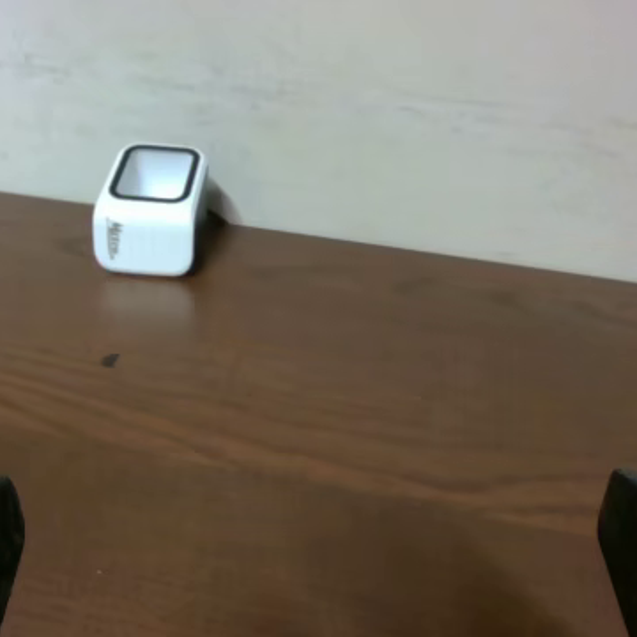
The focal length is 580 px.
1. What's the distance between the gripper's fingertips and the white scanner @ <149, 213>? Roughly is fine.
43 centimetres
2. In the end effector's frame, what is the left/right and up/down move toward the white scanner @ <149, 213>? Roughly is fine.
13 centimetres left, 5 centimetres down
